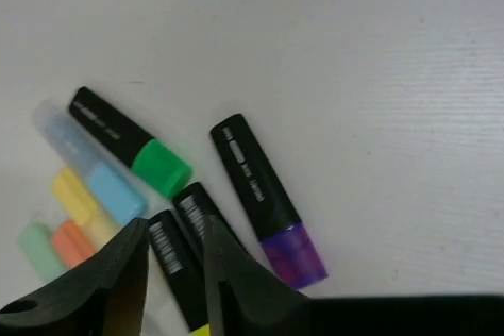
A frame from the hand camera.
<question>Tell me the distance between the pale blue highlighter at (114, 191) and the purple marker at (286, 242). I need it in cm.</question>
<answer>~11.3cm</answer>
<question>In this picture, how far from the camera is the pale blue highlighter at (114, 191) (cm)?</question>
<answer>~27.0cm</answer>
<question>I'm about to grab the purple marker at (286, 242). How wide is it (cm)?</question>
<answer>~2.4cm</answer>
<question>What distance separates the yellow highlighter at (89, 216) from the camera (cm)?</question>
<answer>~27.9cm</answer>
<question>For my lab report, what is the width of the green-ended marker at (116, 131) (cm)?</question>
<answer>~2.4cm</answer>
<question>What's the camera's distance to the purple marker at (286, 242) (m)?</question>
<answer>~0.225m</answer>
